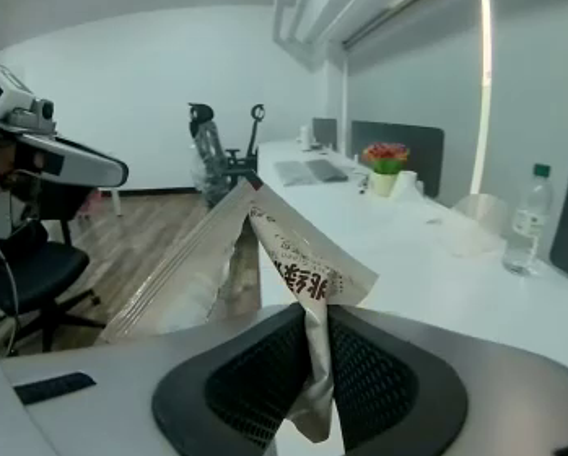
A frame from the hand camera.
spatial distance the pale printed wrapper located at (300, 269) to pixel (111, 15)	4.18 m.
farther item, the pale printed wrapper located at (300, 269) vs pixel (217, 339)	The pale printed wrapper located at (300, 269).
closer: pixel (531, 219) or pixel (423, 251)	Pixel (531, 219).
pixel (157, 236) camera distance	2.29 m.
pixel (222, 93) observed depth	2.84 m.
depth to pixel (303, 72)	2.82 m.
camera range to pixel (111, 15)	2.23 m.
